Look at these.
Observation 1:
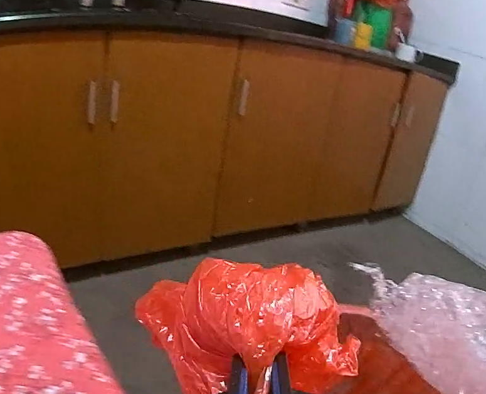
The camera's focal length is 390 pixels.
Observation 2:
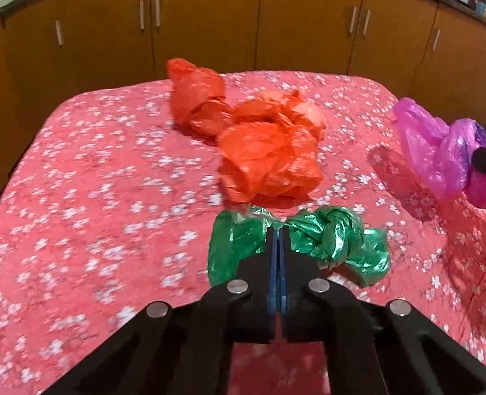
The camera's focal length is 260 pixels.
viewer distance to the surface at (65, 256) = 159mm
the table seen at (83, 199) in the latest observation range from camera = 197mm
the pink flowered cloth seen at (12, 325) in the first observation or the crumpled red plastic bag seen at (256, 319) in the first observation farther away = the pink flowered cloth
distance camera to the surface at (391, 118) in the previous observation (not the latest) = 1504mm
